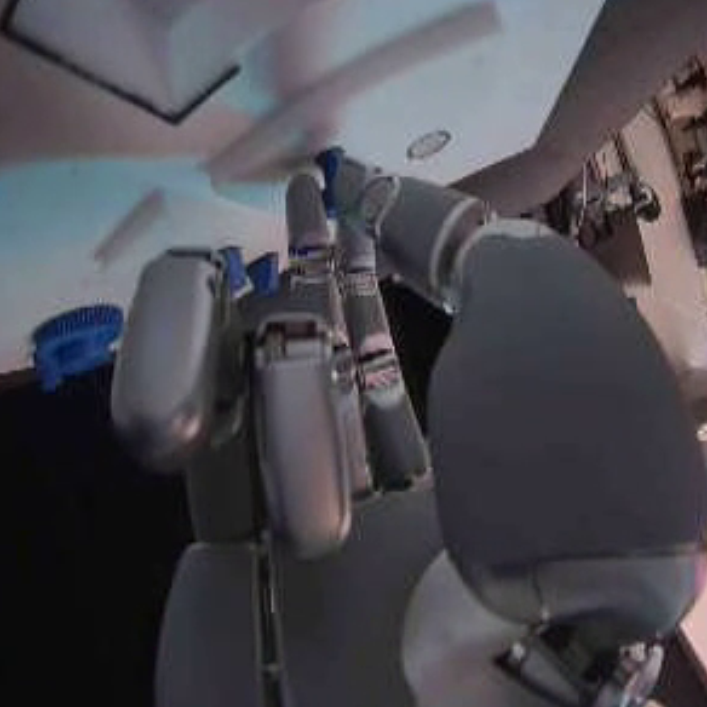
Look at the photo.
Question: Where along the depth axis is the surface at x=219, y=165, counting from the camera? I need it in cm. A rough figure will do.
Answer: Approximately 10 centimetres

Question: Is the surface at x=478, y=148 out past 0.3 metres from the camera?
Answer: No

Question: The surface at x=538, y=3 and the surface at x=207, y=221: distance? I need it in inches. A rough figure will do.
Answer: Approximately 6 inches

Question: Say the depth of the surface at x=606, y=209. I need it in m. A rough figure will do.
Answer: Approximately 1.11 metres

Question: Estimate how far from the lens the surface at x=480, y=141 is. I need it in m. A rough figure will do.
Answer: Approximately 0.16 metres

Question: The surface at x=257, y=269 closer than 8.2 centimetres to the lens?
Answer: No

